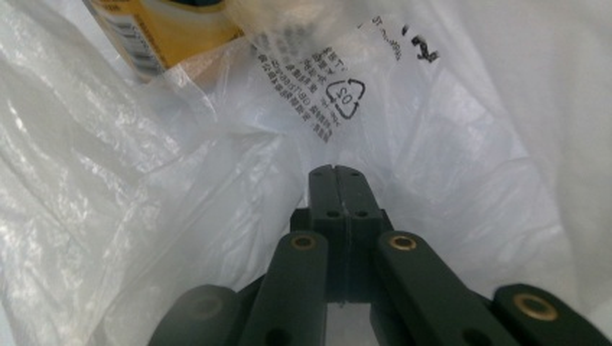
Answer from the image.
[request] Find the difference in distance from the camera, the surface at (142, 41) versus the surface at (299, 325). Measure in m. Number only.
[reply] 0.068
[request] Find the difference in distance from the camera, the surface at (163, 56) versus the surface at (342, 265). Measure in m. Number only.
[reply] 0.049
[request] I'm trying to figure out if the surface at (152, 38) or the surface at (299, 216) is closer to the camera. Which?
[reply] surface at (299, 216)
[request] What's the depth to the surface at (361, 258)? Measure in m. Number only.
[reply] 0.077
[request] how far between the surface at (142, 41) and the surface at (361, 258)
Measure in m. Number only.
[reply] 0.111
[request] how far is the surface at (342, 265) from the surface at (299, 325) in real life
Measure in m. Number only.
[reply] 0.029
